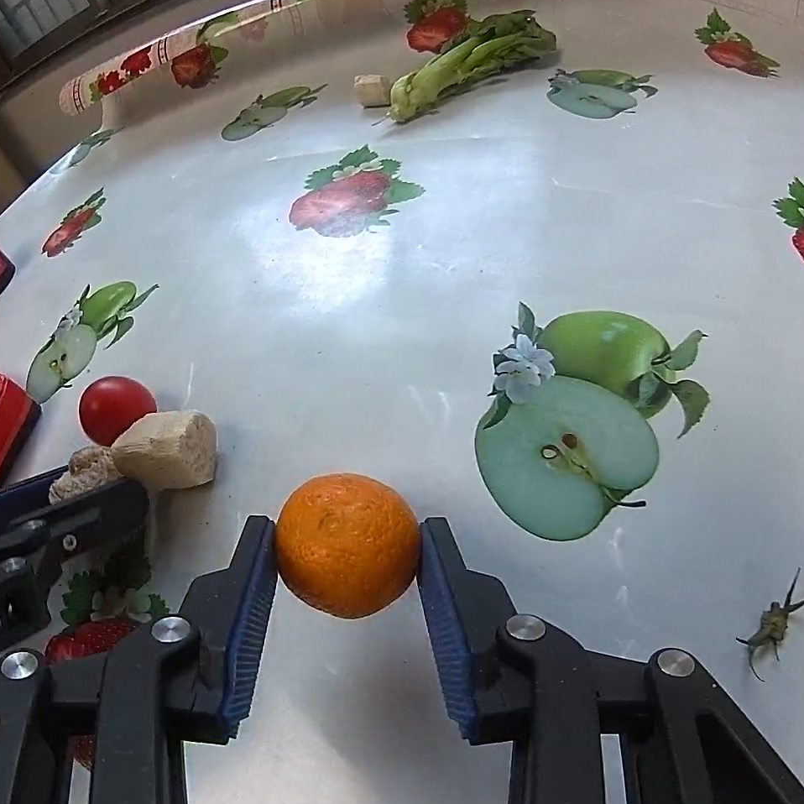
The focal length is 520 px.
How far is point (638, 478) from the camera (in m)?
0.14
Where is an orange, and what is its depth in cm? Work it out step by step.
Pixel: (346, 534)
Endpoints: (325, 611), (369, 477)
Apparent size = √((369 − 325)² + (611 − 477)²) = 141 px
Real size ≈ 3.3 cm
Distance = focal length × real size / apparent size = 520 × 3.3 / 141 = 12.2 cm
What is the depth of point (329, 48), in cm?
41.2
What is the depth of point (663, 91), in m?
0.26
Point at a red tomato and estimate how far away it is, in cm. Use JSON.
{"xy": [112, 405], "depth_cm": 19.8}
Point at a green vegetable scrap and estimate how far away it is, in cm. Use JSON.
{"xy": [499, 42], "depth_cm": 29.5}
